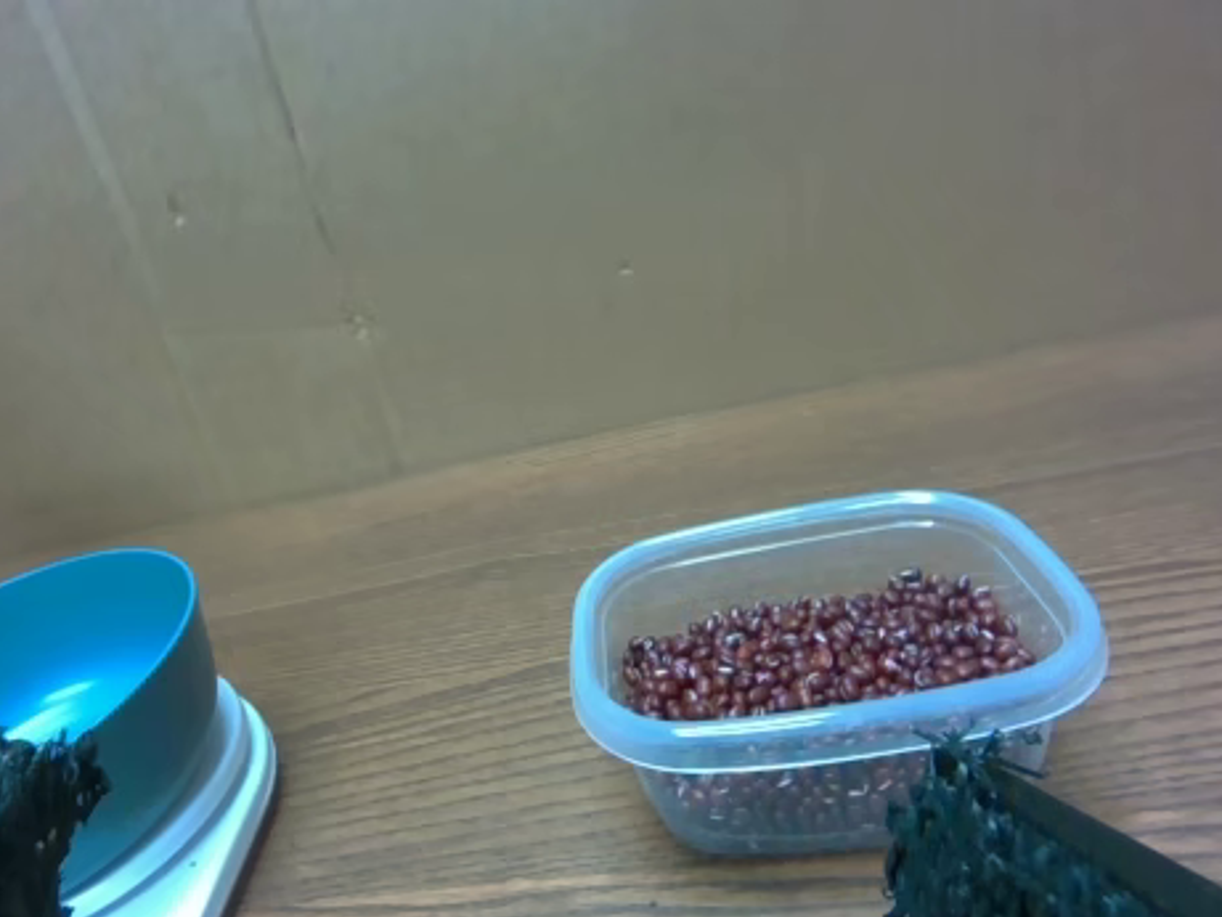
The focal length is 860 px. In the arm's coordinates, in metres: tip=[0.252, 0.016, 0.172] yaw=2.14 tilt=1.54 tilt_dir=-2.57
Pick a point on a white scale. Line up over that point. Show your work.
White scale: at (149, 905)
Spot straight below the gripper: below the image
Offset right in the image: about -0.173 m
Offset up in the image: about 0.137 m
Image right, in the arm's axes = (cos(yaw), sin(yaw)) = (cos(2.14), sin(2.14)) = (-0.539, 0.842)
Image up, in the arm's axes = (-sin(yaw), cos(yaw)) = (-0.842, -0.539)
Move = offset right * image right + offset up * image up = -0.173 * (-0.539, 0.842) + 0.137 * (-0.842, -0.539) = (-0.022, -0.220) m
Target = tip + move = (0.252, 0.016) + (-0.022, -0.220) = (0.230, -0.204) m
Length of the move = sqrt((-0.022)^2 + (-0.220)^2) = 0.221 m
Lined up before moving (within 0.02 m)? 0.221 >= 0.02, so no
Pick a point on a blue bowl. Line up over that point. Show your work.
Blue bowl: at (72, 650)
Spot straight below the gripper: below the image
Offset right in the image: about -0.240 m
Offset up in the image: about 0.253 m
Image right, in the arm's axes = (cos(yaw), sin(yaw)) = (cos(2.14), sin(2.14)) = (-0.539, 0.842)
Image up, in the arm's axes = (-sin(yaw), cos(yaw)) = (-0.842, -0.539)
Move = offset right * image right + offset up * image up = -0.240 * (-0.539, 0.842) + 0.253 * (-0.842, -0.539) = (-0.084, -0.338) m
Target = tip + move = (0.252, 0.016) + (-0.084, -0.338) = (0.168, -0.322) m
Length of the move = sqrt((-0.084)^2 + (-0.338)^2) = 0.348 m
Lined up before moving (within 0.02 m)? 0.348 >= 0.02, so no
